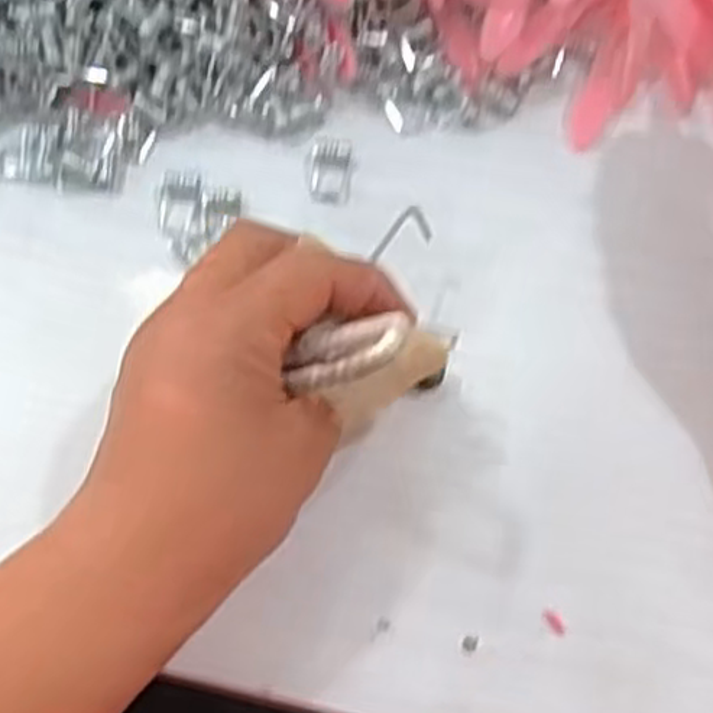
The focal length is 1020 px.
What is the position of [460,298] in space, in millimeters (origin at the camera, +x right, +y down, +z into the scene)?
(38, -21, 372)

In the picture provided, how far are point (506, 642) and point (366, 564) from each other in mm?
50

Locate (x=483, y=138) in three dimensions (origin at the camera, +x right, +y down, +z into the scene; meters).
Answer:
(0.049, -0.085, 0.401)

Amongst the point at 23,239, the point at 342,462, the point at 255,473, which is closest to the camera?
the point at 255,473

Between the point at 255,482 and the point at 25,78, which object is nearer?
the point at 255,482

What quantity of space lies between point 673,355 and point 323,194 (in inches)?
5.51

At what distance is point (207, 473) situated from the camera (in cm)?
27.4

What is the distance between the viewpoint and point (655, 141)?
15.82 inches

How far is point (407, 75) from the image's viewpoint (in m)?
0.403

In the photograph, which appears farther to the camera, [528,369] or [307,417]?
[528,369]

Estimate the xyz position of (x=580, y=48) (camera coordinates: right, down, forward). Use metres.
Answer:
(0.089, -0.123, 0.412)

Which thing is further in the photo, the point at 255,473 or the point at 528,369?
the point at 528,369

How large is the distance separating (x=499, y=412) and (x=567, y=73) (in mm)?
148

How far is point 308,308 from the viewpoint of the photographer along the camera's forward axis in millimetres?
295

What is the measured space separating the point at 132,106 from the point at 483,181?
13.8 cm

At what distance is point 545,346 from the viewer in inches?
14.31

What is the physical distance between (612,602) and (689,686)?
0.107 ft

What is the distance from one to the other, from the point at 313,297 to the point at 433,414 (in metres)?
0.078

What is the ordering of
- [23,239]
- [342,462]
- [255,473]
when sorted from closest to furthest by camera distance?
1. [255,473]
2. [342,462]
3. [23,239]

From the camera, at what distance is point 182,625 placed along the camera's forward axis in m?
0.277

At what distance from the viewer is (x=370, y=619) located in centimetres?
32.0

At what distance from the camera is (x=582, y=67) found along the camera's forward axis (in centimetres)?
41.0

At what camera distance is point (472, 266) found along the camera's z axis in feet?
1.238
